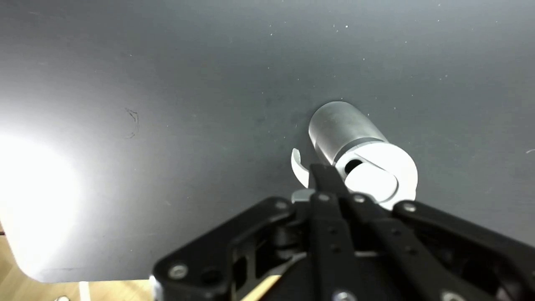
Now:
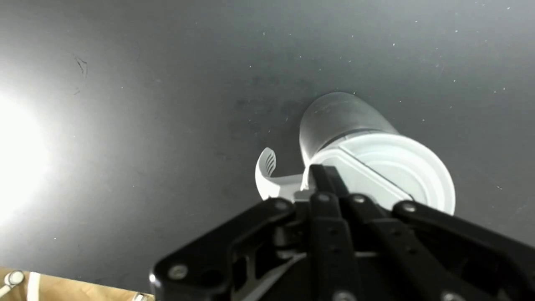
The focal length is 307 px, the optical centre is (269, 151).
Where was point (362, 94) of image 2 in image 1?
[348, 97]
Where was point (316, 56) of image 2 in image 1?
[310, 77]
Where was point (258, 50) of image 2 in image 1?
[266, 80]
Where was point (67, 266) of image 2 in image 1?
[144, 270]
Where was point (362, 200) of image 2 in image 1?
on the gripper
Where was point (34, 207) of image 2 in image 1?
[110, 230]
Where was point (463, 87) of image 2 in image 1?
[418, 79]
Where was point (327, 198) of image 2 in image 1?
on the gripper
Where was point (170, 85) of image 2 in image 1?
[204, 117]
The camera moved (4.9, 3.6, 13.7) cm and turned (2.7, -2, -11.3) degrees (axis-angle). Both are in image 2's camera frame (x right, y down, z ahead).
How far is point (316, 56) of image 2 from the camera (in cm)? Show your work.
Same point in image 1: (310, 77)
Lens distortion: small
Without the rotation = (310, 77) rotated by (-2.7, 2, 11.3) degrees = (333, 102)
Parallax in y = 102 − 56 = 46 px
Pixels from centre = 102 − 151 = -49 px
Depth = (focal length × move down − pixels from centre × move ahead) / parallax = (307 × 3.6 − (-49) × 13.7) / 46 = (1105.2 − (-671.3)) / 46 = 1776.5 / 46 = 38.6 cm
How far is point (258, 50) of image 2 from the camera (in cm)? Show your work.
Same point in image 1: (266, 80)
Lens distortion: small
Without the rotation = (266, 80) rotated by (-2.7, 2, 11.3) degrees = (289, 97)
Parallax in y = 97 − 50 = 47 px
Pixels from centre = 97 − 151 = -54 px
Depth = (focal length × move down − pixels from centre × move ahead) / parallax = (307 × 3.6 − (-54) × 13.7) / 47 = (1105.2 − (-739.8)) / 47 = 1845 / 47 = 39.3 cm
